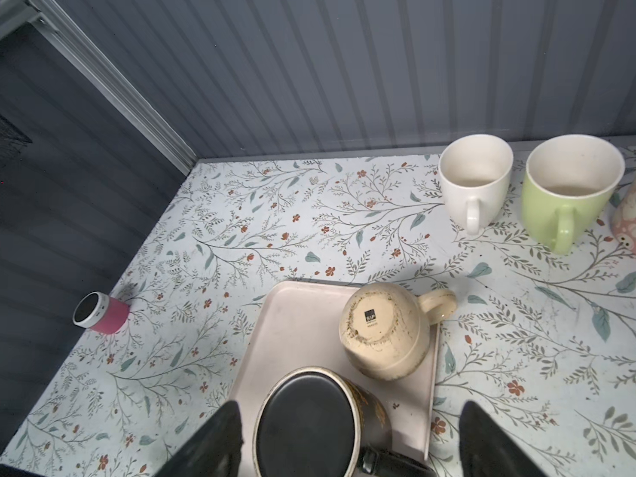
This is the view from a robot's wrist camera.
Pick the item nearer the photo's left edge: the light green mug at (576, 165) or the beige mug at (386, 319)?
the beige mug
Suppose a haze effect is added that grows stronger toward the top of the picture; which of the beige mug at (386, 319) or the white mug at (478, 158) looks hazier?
the white mug
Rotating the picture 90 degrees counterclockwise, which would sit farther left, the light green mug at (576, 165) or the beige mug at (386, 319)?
the light green mug
